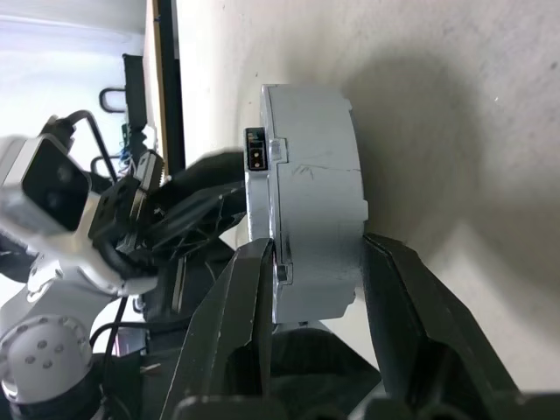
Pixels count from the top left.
The camera sees point x=476, y=71 at a depth of 9.2 cm.
The nearer to the camera, of point x=343, y=284 and point x=267, y=31, is point x=343, y=284.
The camera depth at point x=324, y=262 is 9.7 cm.
Point x=242, y=362 is at a depth of 6.0 cm.
Point x=476, y=71 and point x=73, y=356 sit about 29.3 cm from each other.
Going straight from point x=324, y=262 to point x=261, y=142 covers 4.3 cm.
